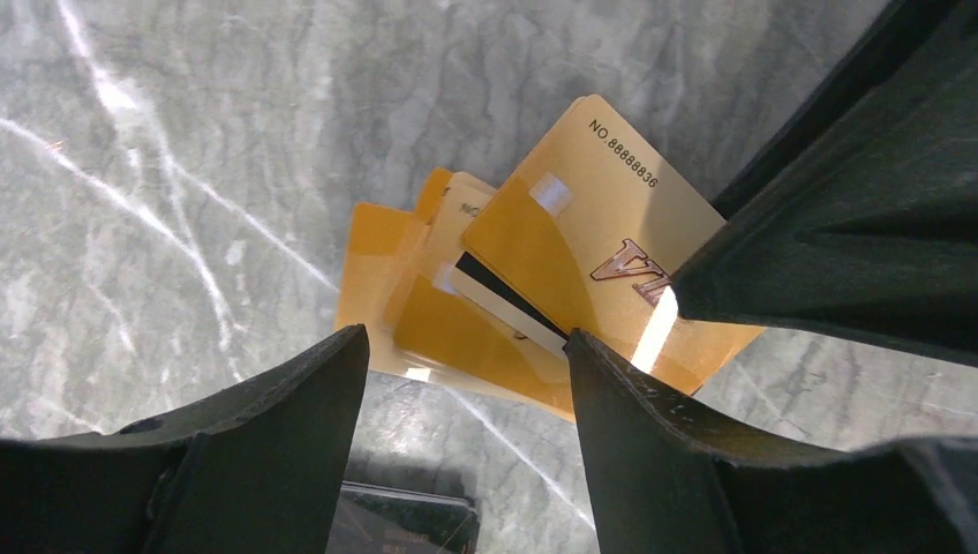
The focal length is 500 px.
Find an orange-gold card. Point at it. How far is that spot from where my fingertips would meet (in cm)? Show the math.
Where the fingertips would meet: pixel (467, 338), depth ≈ 14.9 cm
Orange-gold card: pixel (592, 224), depth ≈ 14.2 cm
Forward = object depth - fingertip depth = 14.2 - 14.9 = -0.7 cm
Right of the fingertips ≈ 3.6 cm
Down from the fingertips ≈ -3.3 cm
Total distance = √(forward² + right² + down²) = √((-0.7)² + 3.6² + (-3.3)²) = 4.9 cm
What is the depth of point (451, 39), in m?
0.14
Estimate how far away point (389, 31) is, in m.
0.14
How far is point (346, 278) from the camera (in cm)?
15.8
